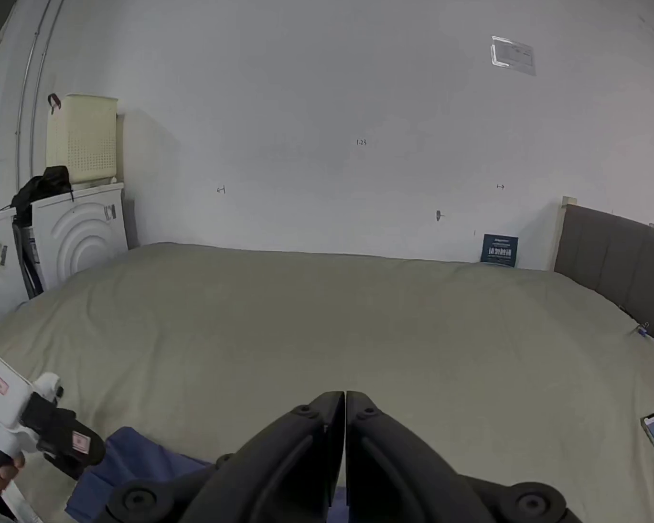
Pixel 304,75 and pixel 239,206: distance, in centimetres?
64.2 centimetres
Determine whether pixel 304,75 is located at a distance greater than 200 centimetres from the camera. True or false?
false
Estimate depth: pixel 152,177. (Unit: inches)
48.3 inches
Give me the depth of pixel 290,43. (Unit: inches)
36.8 inches
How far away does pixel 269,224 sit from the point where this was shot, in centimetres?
118.7 centimetres
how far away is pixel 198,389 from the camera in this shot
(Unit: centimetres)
36.1 centimetres
